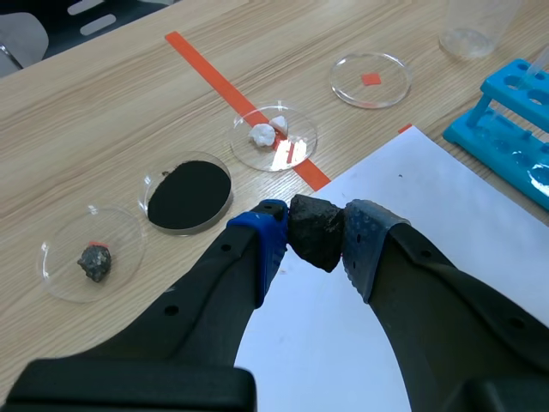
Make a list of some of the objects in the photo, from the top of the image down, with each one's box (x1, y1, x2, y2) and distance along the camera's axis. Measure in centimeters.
- clear plastic cup: [439, 0, 522, 58]; 37.6 cm
- orange tape strip: [166, 32, 330, 191]; 33.1 cm
- clear petri dish: [330, 53, 412, 109]; 39.0 cm
- blue test tube rack: [443, 59, 549, 209]; 31.4 cm
- orange tape strip: [361, 73, 382, 86]; 39.2 cm
- clear petri dish: [227, 100, 317, 172]; 34.9 cm
- white rock: [269, 116, 288, 136]; 34.8 cm
- white rock: [249, 124, 275, 147]; 34.0 cm
- white paper sheet: [236, 128, 549, 412]; 25.2 cm
- clear petri dish: [138, 151, 232, 236]; 32.1 cm
- black powder: [148, 161, 231, 229]; 32.0 cm
- clear petri dish: [39, 205, 145, 303]; 31.0 cm

